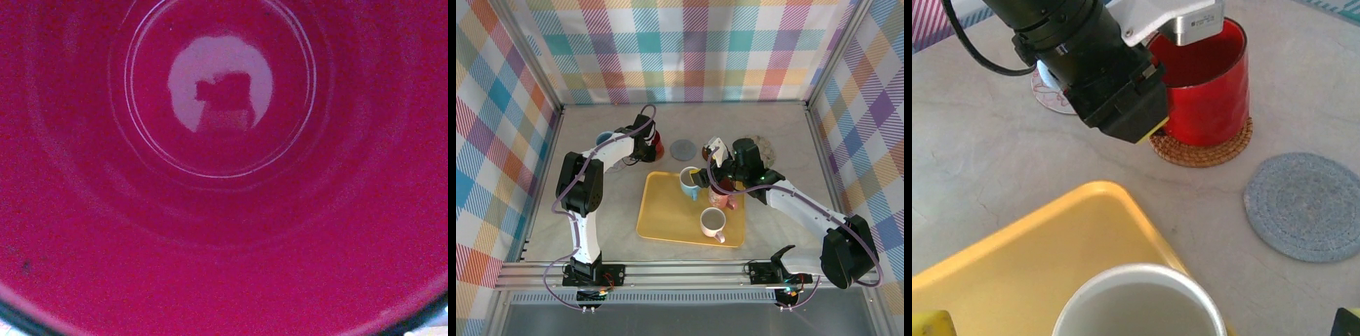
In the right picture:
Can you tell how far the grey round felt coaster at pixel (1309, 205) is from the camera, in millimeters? Close to 317 mm.
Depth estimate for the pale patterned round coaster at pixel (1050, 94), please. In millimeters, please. Its depth is about 466 mm.
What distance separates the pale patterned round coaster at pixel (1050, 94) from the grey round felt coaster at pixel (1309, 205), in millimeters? That's roughly 312 mm.
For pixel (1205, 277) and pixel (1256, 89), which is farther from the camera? Pixel (1256, 89) is the farther one.
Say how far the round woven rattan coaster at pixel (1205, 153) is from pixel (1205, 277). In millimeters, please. Straight line: 123 mm.
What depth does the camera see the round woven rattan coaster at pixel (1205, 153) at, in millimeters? Roughly 370 mm from the viewpoint.
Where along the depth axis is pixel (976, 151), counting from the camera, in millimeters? The camera is 425 mm from pixel (976, 151).
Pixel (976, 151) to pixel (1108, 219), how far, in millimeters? That's roughly 187 mm.
